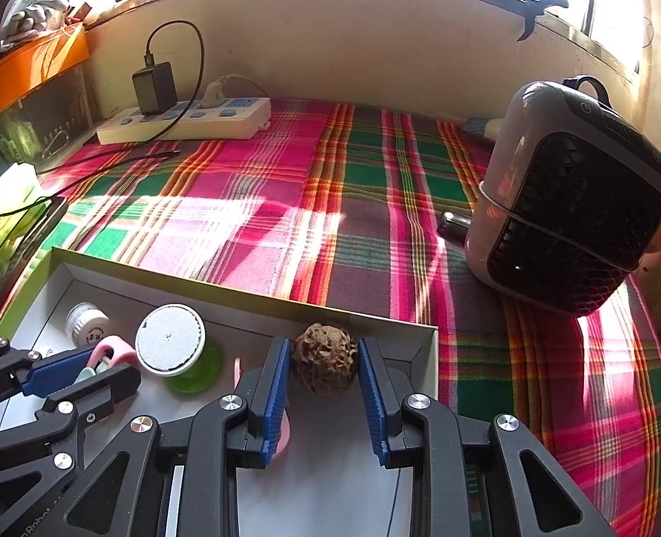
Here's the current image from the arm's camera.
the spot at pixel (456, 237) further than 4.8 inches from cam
Yes.
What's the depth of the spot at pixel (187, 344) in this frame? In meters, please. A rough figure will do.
0.11 meters.
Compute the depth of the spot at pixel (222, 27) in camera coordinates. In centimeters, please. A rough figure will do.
29 centimeters.
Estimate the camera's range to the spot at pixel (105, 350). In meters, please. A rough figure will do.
0.11 meters.
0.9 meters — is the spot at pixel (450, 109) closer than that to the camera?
Yes.
